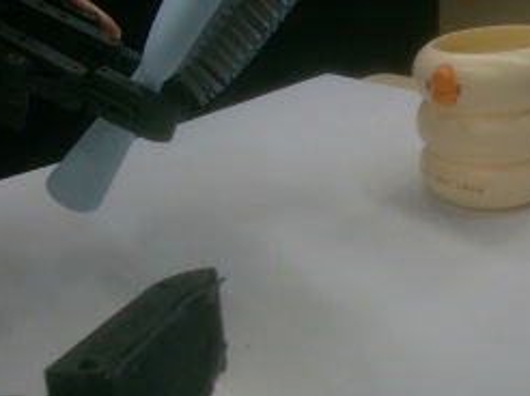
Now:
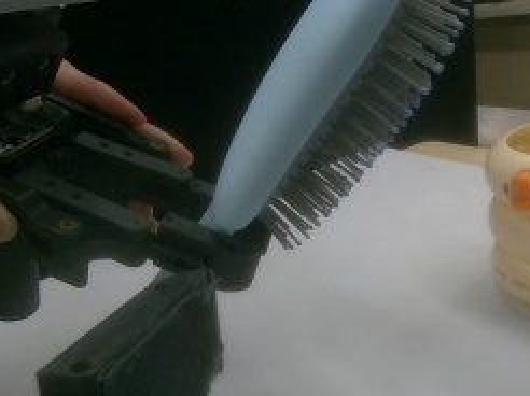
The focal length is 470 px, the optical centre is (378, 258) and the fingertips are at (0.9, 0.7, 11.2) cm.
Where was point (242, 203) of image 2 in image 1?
[165, 55]
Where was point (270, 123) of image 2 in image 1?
out of view
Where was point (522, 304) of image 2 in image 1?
[444, 201]
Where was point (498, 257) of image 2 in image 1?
[425, 159]
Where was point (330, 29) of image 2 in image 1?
out of view
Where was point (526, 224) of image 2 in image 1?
[447, 122]
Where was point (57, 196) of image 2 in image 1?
[5, 37]
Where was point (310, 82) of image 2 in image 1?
out of view
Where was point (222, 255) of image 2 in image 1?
[149, 106]
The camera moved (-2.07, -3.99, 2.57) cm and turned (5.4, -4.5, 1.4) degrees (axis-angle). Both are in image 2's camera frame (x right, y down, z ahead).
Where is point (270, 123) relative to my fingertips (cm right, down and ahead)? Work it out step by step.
Same point in image 1: out of view, so can't triangulate
Estimated depth ≈ 14.3 cm
Right of the camera = (x - centre x) * depth / focal length = (270 - 378) * 14.3 / 470 = -3.3 cm
Down from the camera = (y - centre y) * depth / focal length = (123 - 258) * 14.3 / 470 = -4.1 cm
Offset = (right, down, depth) - fingertips = (-3.3, -4.1, 14.3) - (0.9, 0.7, 11.2) = (-4.2, -4.8, 3.1) cm
Would closing now pinch that exact spot? no
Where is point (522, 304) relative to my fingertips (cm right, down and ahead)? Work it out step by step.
Same point in image 1: (444, 201)
Lens distortion: small
Without the rotation = (444, 201) rotated by (-5.4, 4.5, -1.4) degrees = (481, 243)
Parallax in y = 243 - 304 = -61 px
Pixels from centre = 243 - 258 = -15 px
Depth = (focal length * move down - pixels from centre * move ahead) / parallax = (470 * (-3.99) - (-15) * 2.57) / (-61) = (-1875.3 - (-38.55)) / (-61) = -1836.75 / (-61) = 30.1 cm
Right of the camera = (x - centre x) * depth / focal length = (522 - 378) * 30.1 / 470 = 9.2 cm
Down from the camera = (y - centre y) * depth / focal length = (304 - 258) * 30.1 / 470 = 2.9 cm
Offset = (right, down, depth) - fingertips = (9.2, 2.9, 30.1) - (0.9, 0.7, 11.2) = (8.3, 2.2, 18.9) cm
Would closing now pinch that exact spot? no
